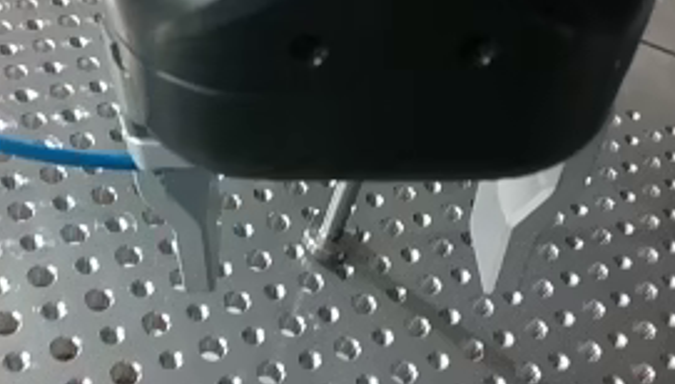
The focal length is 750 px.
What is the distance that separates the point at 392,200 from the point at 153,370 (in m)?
0.119

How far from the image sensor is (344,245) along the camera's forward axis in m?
0.276

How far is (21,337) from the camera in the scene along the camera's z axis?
21.9cm

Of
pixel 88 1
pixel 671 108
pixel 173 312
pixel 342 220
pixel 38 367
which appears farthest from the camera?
pixel 671 108

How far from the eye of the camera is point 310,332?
0.807 ft

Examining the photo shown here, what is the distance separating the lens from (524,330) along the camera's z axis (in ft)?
0.898

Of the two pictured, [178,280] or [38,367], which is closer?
[38,367]

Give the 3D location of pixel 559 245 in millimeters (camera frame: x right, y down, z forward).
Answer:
(87, 21, 304)

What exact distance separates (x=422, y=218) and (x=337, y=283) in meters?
0.052

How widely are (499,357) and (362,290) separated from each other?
51 mm

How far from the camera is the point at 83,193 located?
261mm

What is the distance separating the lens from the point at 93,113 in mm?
289

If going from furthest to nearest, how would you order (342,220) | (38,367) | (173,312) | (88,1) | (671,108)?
(671,108) → (88,1) → (342,220) → (173,312) → (38,367)

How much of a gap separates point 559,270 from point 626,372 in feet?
0.147

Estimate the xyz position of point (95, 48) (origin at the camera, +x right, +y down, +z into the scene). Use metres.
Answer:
(-0.101, -0.060, 0.316)

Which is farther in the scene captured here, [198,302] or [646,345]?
[646,345]

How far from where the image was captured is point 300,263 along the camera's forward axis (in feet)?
0.870

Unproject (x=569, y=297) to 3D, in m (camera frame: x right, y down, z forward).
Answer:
(0.086, 0.040, 0.286)

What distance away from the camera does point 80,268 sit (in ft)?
0.796

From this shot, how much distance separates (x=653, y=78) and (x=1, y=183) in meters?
0.321

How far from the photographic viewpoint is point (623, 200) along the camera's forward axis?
33.3 cm

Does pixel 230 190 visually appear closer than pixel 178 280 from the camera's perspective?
No

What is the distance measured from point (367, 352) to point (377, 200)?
72mm
